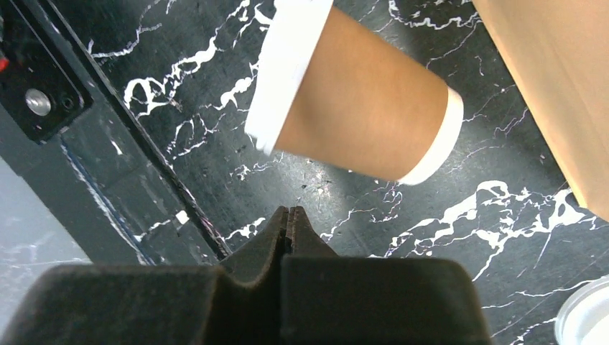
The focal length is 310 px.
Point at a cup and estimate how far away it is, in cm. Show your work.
Pixel: (352, 108)
Endpoints: (343, 168), (373, 33)
Size in the image = √((373 − 343)² + (168 − 33)²) = 138 px
Actual size ≈ 6.9 cm
Depth = focal length × actual size / size in the image = 310 × 6.9 / 138 = 15.5 cm
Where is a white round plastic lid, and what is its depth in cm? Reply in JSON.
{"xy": [582, 319], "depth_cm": 22.6}
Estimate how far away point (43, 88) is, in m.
0.248
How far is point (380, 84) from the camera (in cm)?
14.5
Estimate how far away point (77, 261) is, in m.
0.301
